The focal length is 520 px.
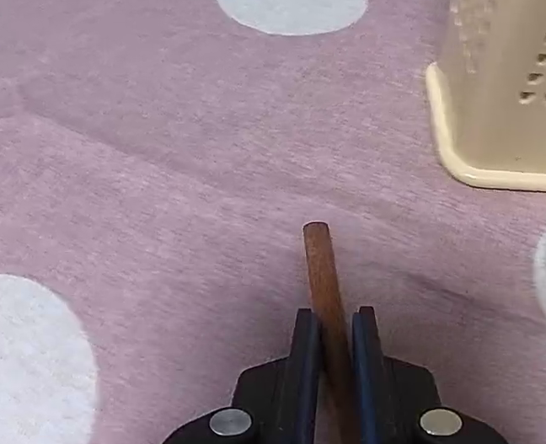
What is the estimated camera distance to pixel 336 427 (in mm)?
117

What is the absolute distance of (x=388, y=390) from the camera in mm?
89

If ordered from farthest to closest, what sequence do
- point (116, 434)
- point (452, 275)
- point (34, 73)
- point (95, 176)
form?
point (34, 73) > point (95, 176) > point (452, 275) > point (116, 434)

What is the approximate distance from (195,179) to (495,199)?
0.315 feet

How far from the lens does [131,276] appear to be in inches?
5.61

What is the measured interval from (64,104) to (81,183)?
4.2cm

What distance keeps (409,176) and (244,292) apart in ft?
0.214

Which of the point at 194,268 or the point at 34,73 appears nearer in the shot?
the point at 194,268

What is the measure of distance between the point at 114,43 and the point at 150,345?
0.437 feet

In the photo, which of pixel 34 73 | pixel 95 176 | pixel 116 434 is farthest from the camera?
pixel 34 73

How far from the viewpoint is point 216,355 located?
5.09 inches

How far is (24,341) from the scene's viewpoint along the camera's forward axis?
131 mm

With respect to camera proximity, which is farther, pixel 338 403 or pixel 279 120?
pixel 279 120

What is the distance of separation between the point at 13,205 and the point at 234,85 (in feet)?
0.295

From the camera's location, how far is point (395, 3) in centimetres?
22.0

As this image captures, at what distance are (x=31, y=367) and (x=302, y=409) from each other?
82 mm

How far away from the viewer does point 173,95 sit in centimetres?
18.4

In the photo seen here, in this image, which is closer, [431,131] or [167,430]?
[167,430]

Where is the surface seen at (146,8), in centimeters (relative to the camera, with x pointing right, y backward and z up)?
(-6.0, -21.8, 9.6)

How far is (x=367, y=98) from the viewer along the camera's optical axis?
7.15 inches

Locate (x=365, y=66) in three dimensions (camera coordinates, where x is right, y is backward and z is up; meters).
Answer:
(0.035, -0.193, 0.061)

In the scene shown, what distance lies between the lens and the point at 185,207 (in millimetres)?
155

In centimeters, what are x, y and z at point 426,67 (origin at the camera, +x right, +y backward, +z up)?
(6.0, -19.2, 6.1)
